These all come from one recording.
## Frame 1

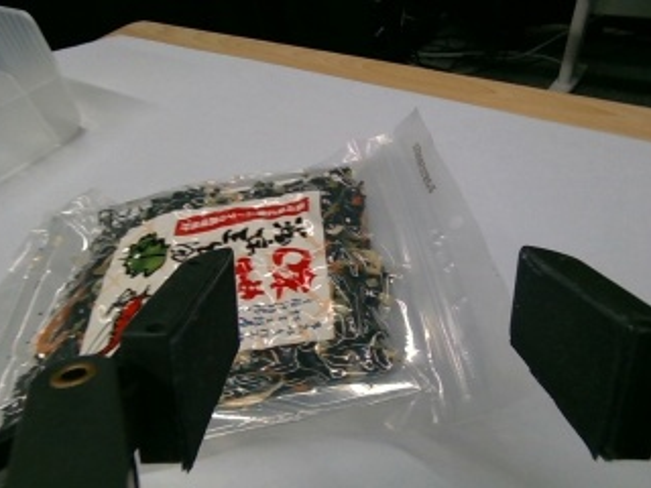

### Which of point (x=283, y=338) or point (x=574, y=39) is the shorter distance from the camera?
point (x=283, y=338)

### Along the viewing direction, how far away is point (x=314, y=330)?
19.5 cm

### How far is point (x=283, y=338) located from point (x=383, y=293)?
5.0 cm

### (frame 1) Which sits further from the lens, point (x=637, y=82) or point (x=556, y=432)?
point (x=637, y=82)

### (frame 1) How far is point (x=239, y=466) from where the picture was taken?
17.8 cm

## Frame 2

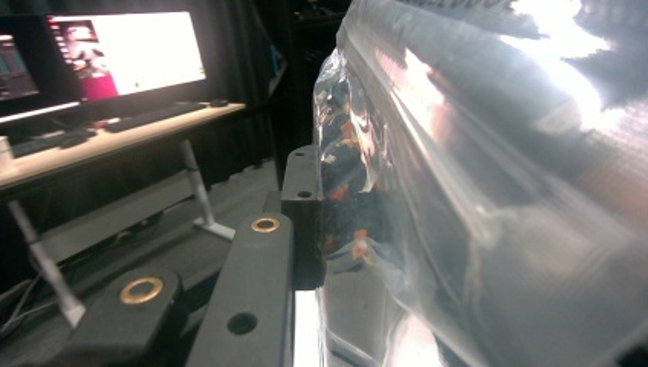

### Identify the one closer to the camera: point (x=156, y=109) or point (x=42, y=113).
point (x=42, y=113)

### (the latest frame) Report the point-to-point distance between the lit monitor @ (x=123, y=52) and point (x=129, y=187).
82.1 cm

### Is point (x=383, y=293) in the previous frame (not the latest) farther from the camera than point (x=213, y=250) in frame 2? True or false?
false

